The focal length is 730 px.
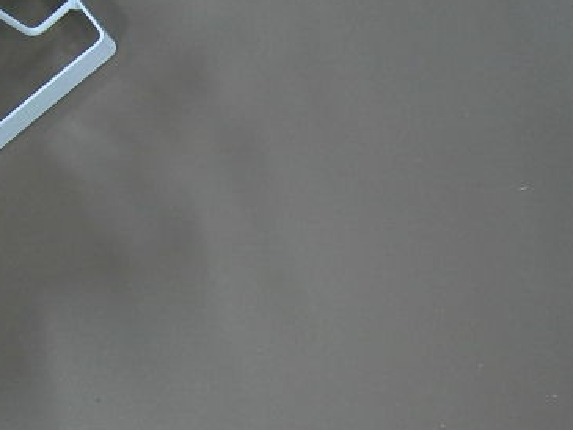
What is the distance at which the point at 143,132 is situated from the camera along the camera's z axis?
1.176 feet

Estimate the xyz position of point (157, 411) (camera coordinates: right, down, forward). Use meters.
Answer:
(-0.058, 0.089, 0.329)

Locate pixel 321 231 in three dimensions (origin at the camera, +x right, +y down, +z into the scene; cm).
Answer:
(1.6, 0.8, 33.1)

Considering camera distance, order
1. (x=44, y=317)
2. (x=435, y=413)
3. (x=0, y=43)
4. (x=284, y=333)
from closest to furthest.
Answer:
(x=435, y=413) < (x=284, y=333) < (x=44, y=317) < (x=0, y=43)

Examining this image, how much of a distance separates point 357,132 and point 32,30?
0.161 m

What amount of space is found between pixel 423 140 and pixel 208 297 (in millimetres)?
121

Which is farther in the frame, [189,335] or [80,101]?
[80,101]

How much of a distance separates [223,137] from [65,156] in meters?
0.078

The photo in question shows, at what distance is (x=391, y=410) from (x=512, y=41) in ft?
0.576

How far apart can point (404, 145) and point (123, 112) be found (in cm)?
13.5

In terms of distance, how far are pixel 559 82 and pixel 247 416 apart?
8.06 inches

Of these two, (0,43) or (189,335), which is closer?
(189,335)

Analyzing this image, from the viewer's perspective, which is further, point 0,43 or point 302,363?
point 0,43

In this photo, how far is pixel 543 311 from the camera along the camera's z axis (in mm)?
304

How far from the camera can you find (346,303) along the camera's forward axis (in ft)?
1.057

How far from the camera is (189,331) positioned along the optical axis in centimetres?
33.4

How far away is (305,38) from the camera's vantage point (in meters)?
0.353

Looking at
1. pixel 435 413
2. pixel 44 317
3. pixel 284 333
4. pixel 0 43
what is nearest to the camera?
pixel 435 413

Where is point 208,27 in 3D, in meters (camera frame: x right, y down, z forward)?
(-0.037, -0.089, 0.363)

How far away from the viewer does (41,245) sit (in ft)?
1.171

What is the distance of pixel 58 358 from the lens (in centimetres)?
34.3

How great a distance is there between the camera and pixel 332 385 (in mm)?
316

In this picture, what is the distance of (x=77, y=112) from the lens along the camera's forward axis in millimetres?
367
